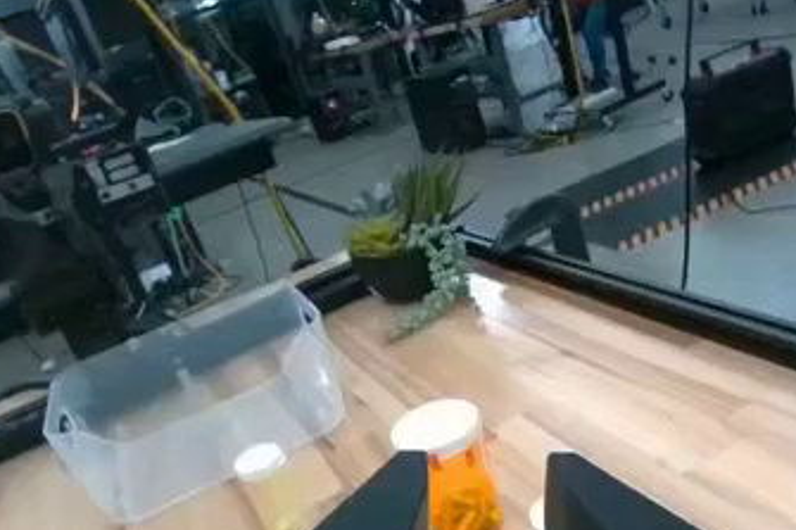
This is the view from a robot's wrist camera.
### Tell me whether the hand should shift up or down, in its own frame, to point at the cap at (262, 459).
In the tool frame, pointing straight at the cap at (262, 459) requires the gripper to move down.

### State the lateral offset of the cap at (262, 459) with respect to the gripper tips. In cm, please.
The lateral shift required before the jaws line up with the cap at (262, 459) is 10.8cm left.

